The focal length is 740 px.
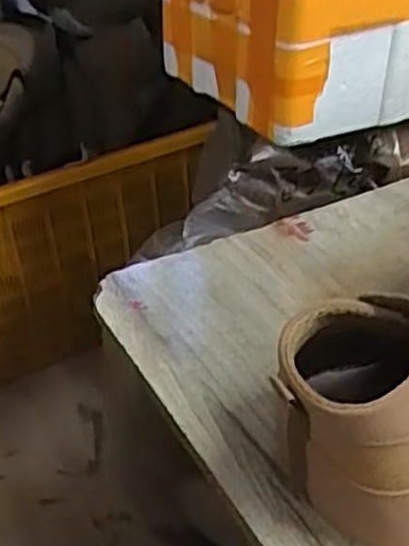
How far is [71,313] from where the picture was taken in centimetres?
139.9

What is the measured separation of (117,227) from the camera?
4.295ft

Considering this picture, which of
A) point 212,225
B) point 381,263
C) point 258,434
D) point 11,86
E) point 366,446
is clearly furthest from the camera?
point 11,86

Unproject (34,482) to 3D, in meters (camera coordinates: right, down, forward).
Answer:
(-0.277, 0.342, 1.179)

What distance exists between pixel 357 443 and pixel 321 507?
7.5 cm

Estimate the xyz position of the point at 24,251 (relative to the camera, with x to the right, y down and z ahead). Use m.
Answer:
(-0.302, -0.033, 1.264)

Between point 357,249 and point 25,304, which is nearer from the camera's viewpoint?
point 357,249

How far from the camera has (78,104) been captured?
1.189 metres

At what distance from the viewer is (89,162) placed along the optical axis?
3.972ft

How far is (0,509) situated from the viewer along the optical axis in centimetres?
113.6

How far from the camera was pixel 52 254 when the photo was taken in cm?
129.5

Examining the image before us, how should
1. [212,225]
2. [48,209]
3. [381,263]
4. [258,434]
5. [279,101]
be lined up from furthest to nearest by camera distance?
[48,209] > [212,225] > [279,101] > [381,263] > [258,434]

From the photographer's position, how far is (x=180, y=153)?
4.269ft

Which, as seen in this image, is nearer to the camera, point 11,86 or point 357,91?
point 357,91

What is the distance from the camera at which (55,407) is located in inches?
51.83

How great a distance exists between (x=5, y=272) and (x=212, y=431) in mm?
850

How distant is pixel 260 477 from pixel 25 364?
1024mm

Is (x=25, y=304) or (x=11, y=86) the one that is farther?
(x=25, y=304)

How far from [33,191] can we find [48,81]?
16.5 cm

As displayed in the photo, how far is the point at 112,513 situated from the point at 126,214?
0.506m

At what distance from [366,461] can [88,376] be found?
1026mm

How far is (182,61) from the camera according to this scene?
0.920 metres

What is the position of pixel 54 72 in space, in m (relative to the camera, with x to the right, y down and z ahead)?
(-0.222, -0.293, 1.155)
